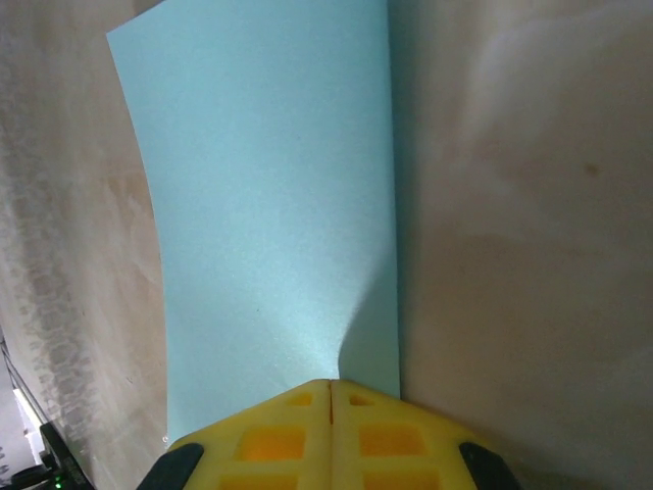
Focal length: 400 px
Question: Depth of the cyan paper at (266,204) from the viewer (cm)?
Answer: It's roughly 9.2 centimeters from the lens.

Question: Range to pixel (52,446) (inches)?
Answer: 15.9 inches, roughly.

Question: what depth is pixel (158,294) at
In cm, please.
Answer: 15.0 centimeters.

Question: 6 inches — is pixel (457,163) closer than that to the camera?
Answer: yep

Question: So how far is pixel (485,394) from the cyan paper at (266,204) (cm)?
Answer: I get 5.9 centimeters.

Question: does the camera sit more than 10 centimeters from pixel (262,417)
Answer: nope

